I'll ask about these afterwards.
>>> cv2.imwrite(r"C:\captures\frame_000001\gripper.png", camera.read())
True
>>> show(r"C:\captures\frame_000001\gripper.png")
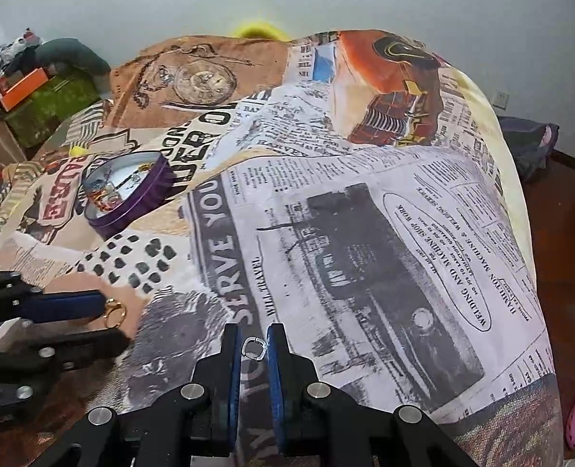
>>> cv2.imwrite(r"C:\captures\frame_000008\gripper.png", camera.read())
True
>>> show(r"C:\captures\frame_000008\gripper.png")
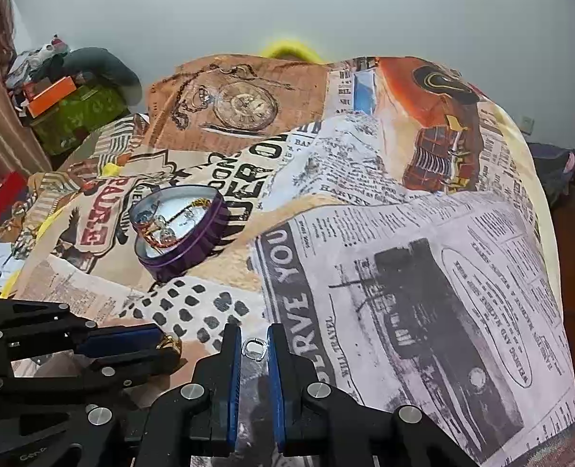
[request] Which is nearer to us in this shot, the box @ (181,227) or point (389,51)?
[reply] The box @ (181,227)
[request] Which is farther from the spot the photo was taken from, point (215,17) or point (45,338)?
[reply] Point (215,17)
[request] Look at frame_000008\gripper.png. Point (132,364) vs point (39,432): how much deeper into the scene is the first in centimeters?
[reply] 6.7 cm
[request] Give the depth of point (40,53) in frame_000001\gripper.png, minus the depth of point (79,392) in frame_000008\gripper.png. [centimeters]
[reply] 81.2 cm
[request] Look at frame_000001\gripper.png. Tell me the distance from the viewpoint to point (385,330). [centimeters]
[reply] 15.4 cm
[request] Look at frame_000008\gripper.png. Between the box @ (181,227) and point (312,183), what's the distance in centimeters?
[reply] 13.2 cm
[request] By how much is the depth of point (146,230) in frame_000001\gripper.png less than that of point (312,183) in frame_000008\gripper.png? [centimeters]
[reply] 8.2 cm
